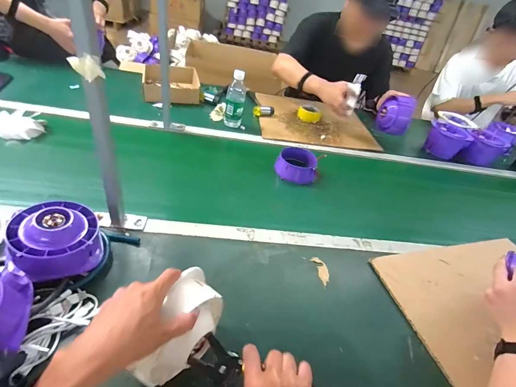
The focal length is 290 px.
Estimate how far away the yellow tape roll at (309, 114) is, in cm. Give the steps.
Edges: (296, 114), (321, 114)
Real span ~ 9.5 cm
Span in the image = 321 - 296 = 25 px
Depth = focal length * real span / span in the image = 290 * 9.5 / 25 = 110.2 cm
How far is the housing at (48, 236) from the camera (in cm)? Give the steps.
Edges: (5, 241), (102, 241)
Real span ~ 16.8 cm
Span in the image = 102 - 5 = 97 px
Depth = focal length * real span / span in the image = 290 * 16.8 / 97 = 50.2 cm
